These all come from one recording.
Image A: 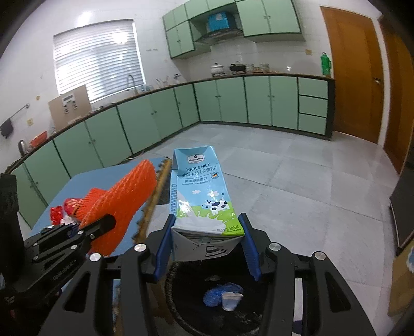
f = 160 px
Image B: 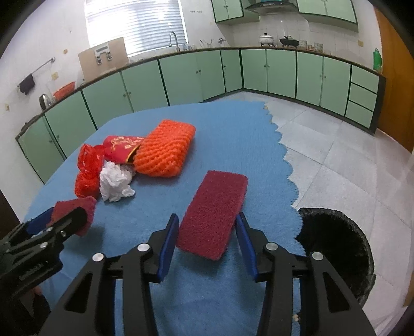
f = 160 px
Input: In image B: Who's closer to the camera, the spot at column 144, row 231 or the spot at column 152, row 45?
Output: spot at column 144, row 231
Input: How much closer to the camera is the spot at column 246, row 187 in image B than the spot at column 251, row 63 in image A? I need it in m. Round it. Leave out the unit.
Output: 1.6
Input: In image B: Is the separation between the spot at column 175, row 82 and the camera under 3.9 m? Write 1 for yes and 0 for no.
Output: 1
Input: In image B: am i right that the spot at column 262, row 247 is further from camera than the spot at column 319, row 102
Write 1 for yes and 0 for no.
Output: 0
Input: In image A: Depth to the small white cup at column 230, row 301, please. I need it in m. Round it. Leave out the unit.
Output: 0.5
